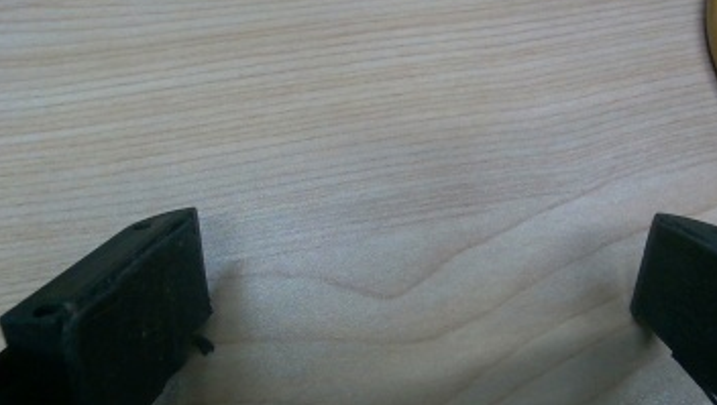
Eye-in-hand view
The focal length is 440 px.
[INFO] the point at (381, 194) z distance from camera: 139 mm.
[INFO] the point at (35, 245) z distance from camera: 132 mm.
[INFO] the point at (335, 259) z distance from camera: 131 mm.
[INFO] the point at (339, 70) z distance from camera: 157 mm.
